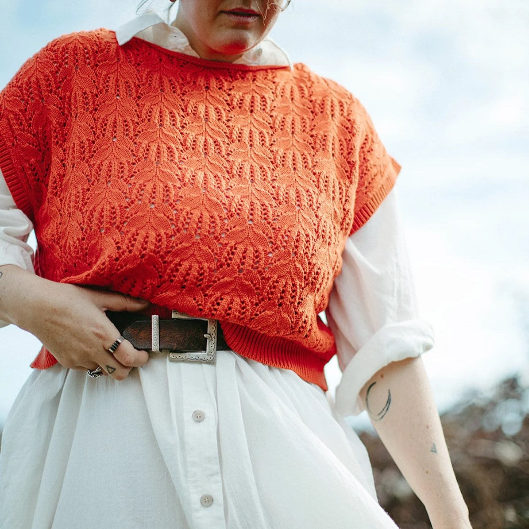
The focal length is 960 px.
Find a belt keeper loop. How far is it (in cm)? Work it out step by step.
Position in the image: (155, 333)
Endpoints: (155, 314), (155, 352)
Span in the image = 352 - 314 = 38 px
Physical span ~ 4.2 cm
Depth = focal length * physical span / span in the image = 960 * 4.2 / 38 = 106.1 cm
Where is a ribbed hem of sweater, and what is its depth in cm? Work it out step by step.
Position in the image: (251, 351)
Endpoints: (41, 349), (331, 355)
Span in the image = sqrt((331 - 41)**2 + (355 - 349)**2) = 290 px
Physical span ~ 33.7 cm
Depth = focal length * physical span / span in the image = 960 * 33.7 / 290 = 111.6 cm
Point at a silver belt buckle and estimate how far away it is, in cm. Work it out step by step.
Position in the image: (198, 354)
Endpoints: (192, 361), (206, 318)
Span in the image = sqrt((206 - 192)**2 + (361 - 318)**2) = 45 px
Physical span ~ 5.1 cm
Depth = focal length * physical span / span in the image = 960 * 5.1 / 45 = 108.8 cm
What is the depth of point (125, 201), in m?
1.065
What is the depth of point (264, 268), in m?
1.075
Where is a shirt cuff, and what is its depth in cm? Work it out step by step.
Position in the image: (380, 358)
Endpoints: (334, 402), (424, 320)
Span in the image = sqrt((424 - 334)**2 + (402 - 320)**2) = 122 px
Physical span ~ 15.0 cm
Depth = focal length * physical span / span in the image = 960 * 15.0 / 122 = 118.0 cm
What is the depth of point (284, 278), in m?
1.085
